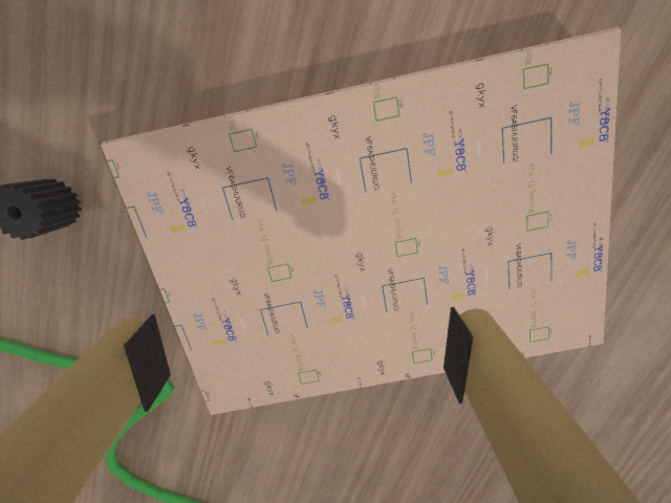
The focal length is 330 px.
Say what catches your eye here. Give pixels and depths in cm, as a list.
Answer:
- gear (37, 208): 14.6 cm
- book (383, 221): 15.2 cm

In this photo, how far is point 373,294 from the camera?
16.3 centimetres

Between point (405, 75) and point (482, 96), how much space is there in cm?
3.3

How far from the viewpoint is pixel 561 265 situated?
0.160 meters

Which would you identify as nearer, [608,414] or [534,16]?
[534,16]

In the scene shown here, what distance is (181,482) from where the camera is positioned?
231mm

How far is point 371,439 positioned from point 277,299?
0.423 ft

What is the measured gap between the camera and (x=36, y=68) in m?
0.150

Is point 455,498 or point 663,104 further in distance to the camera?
point 455,498

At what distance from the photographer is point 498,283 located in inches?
6.40

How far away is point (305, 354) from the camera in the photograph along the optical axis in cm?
17.3

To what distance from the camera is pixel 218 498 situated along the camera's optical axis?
0.775ft

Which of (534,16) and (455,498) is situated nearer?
(534,16)

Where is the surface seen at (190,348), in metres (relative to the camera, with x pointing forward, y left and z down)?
(0.170, 0.074, 0.049)

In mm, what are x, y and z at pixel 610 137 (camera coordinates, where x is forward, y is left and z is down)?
(142, -117, -48)

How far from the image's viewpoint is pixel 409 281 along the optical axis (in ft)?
0.529

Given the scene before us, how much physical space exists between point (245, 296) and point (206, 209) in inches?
1.77

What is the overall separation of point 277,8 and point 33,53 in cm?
11.1
